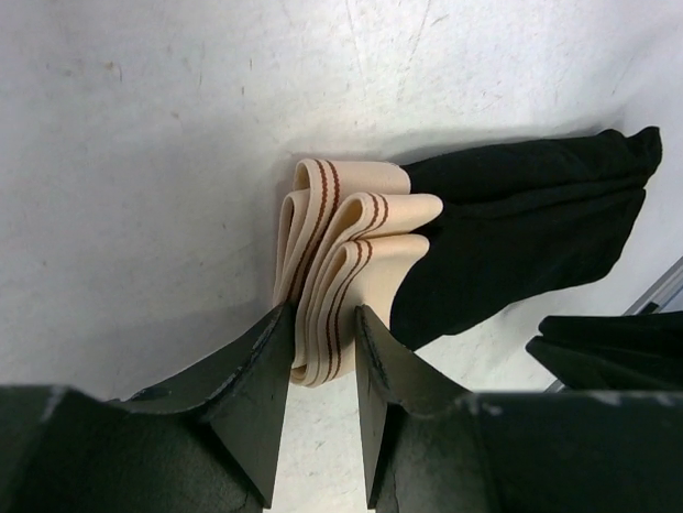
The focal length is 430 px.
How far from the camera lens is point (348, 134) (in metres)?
0.138

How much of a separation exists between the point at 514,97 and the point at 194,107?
0.445 ft

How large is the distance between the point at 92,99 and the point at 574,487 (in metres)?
0.106

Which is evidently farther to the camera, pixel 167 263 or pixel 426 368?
pixel 167 263

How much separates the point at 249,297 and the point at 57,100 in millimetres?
76

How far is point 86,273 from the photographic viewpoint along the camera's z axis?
4.22 inches

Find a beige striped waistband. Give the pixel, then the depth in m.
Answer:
[341, 251], 0.130 m

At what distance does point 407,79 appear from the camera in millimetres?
143

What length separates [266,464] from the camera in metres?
0.099

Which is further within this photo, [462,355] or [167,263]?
[462,355]

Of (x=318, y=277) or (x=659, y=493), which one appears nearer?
(x=659, y=493)

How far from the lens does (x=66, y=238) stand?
0.331 feet

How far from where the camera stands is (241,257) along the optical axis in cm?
13.4

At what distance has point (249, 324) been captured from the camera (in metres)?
0.148

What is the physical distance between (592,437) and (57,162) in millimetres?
107

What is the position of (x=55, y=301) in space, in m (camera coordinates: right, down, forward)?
(-0.071, 0.011, 0.105)

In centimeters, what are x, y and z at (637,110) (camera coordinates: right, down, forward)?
(17.8, -8.8, 25.9)

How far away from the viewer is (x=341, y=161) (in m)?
0.141
